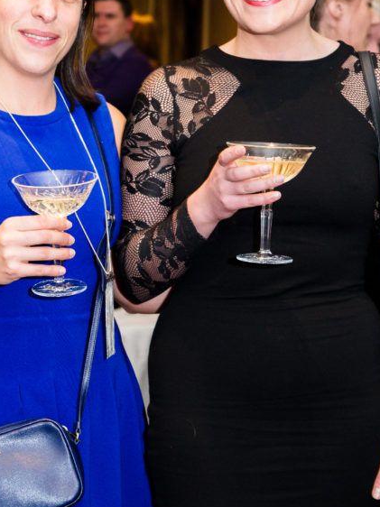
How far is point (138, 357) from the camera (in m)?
3.197
